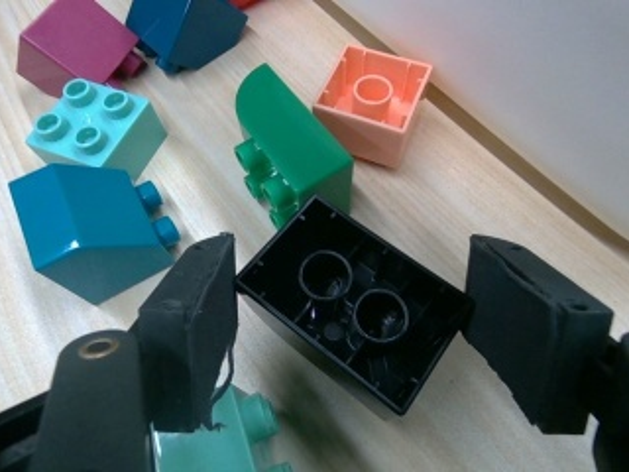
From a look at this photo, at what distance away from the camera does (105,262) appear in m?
0.121

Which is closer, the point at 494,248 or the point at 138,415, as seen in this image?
the point at 138,415

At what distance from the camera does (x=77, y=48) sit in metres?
0.159

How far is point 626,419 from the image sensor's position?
0.059 m

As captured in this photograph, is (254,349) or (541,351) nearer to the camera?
(541,351)

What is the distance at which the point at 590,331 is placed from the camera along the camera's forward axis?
65 millimetres

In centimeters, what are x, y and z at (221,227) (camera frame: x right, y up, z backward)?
(-3.2, 0.3, -14.6)

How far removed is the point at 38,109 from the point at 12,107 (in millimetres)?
11

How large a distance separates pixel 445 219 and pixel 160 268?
0.314 ft

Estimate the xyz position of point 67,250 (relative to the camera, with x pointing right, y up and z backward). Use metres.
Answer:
(-0.064, -0.004, -0.110)

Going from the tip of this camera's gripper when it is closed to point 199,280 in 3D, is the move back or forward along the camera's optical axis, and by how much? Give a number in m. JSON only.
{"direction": "back", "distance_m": 0.037}

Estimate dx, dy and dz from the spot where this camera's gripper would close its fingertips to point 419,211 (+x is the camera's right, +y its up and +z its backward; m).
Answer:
(0.027, 0.015, -0.034)

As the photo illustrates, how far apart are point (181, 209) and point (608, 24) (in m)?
0.131

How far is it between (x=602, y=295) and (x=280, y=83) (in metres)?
0.119

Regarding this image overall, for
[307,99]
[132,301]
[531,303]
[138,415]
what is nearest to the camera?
[138,415]

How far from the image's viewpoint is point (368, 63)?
0.150m

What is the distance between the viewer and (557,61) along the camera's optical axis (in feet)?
0.363

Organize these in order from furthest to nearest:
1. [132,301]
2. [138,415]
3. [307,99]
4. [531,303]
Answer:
[307,99]
[132,301]
[531,303]
[138,415]

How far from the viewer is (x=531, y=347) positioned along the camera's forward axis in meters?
0.073

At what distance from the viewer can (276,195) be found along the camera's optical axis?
0.119 meters

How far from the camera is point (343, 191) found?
0.128 metres

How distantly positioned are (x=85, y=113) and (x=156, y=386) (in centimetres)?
11.9

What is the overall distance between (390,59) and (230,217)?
0.077 metres

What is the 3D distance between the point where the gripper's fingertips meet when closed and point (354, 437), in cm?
4.9

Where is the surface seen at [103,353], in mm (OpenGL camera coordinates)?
(-31, -17, -63)

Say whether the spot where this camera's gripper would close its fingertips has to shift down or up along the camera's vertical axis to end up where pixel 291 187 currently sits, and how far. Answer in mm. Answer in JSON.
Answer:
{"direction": "up", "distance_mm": 20}
